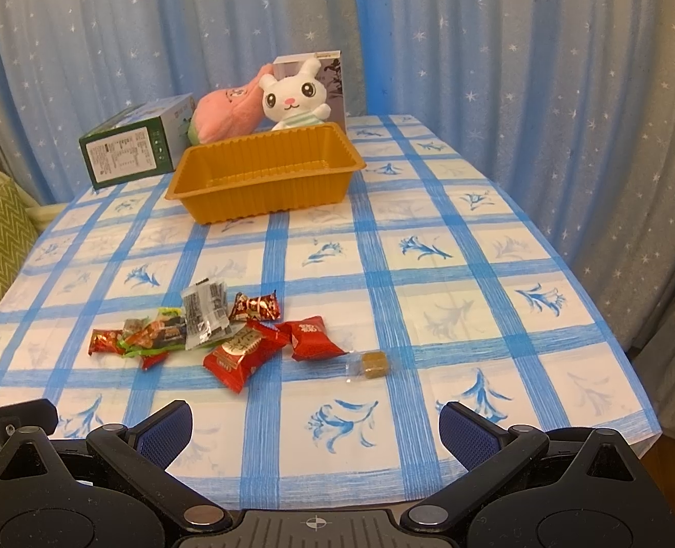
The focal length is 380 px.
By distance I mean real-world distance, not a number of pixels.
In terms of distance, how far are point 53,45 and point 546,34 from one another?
4.864ft

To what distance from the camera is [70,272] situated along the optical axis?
477mm

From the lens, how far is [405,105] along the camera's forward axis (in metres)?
0.937

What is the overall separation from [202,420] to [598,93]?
113.9 cm

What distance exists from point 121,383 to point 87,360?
0.066 m

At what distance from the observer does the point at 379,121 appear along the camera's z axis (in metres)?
0.887

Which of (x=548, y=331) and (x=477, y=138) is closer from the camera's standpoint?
(x=548, y=331)

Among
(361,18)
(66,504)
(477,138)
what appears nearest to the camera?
(66,504)

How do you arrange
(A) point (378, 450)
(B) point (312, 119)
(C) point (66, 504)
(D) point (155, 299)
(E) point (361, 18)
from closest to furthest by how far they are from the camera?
(C) point (66, 504) → (A) point (378, 450) → (D) point (155, 299) → (B) point (312, 119) → (E) point (361, 18)

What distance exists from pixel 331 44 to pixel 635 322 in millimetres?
1309

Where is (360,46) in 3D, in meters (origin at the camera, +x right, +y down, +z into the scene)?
(0.065, -0.572, 0.837)

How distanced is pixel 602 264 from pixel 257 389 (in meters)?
1.271

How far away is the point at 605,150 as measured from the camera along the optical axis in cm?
85.8

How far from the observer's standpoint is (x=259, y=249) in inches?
18.85

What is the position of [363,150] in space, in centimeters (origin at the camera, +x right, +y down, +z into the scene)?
(5.1, -23.9, 71.4)

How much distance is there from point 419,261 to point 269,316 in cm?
18.5

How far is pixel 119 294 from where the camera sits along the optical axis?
0.428 m

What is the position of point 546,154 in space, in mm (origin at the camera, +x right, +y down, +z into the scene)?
(580, -344, 916)

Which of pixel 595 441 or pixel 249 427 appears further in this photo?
pixel 249 427

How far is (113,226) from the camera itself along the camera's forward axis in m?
0.566

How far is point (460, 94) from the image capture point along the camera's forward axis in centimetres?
86.6

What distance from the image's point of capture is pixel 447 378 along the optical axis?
0.308 meters

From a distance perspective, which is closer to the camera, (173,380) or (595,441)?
(595,441)
